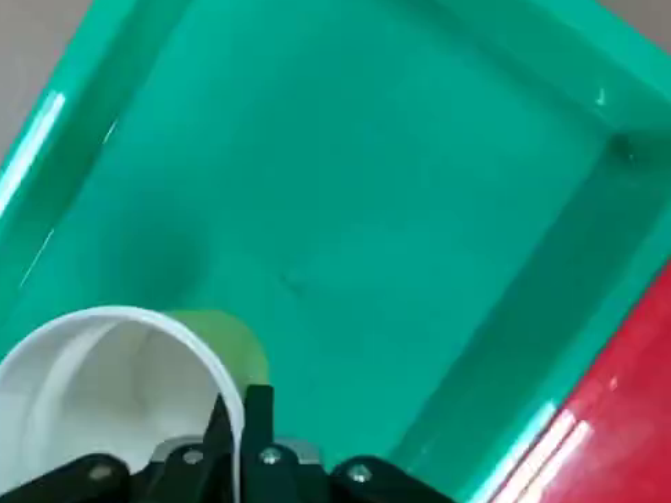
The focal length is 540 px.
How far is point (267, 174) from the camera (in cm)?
24.8
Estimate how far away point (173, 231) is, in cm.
25.0
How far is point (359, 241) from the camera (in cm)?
25.4
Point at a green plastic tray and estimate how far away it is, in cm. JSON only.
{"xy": [344, 125], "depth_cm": 24.6}
